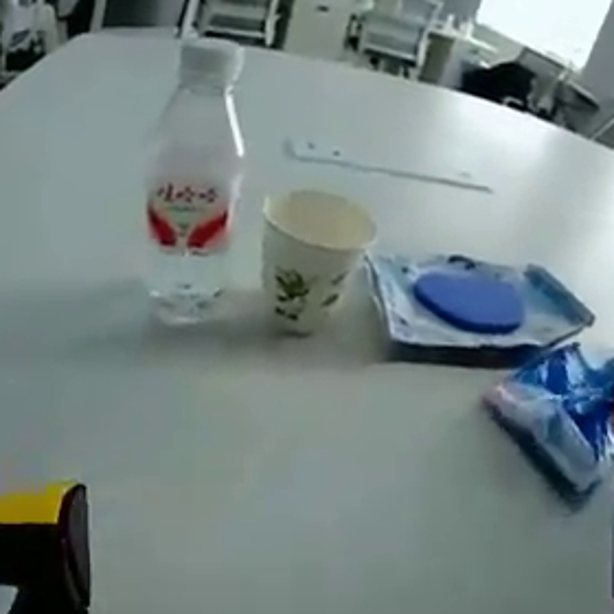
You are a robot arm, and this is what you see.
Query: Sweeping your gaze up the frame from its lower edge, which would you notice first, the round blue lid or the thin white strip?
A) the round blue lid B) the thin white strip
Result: A
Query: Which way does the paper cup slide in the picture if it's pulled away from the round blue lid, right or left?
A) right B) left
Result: B
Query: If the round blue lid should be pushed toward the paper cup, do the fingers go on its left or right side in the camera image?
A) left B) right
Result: B
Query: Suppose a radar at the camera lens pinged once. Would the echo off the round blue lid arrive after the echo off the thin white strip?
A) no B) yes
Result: A
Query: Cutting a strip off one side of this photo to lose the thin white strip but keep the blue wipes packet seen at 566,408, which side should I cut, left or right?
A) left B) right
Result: A
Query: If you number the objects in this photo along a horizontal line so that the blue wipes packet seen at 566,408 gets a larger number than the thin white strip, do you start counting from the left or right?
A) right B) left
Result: B
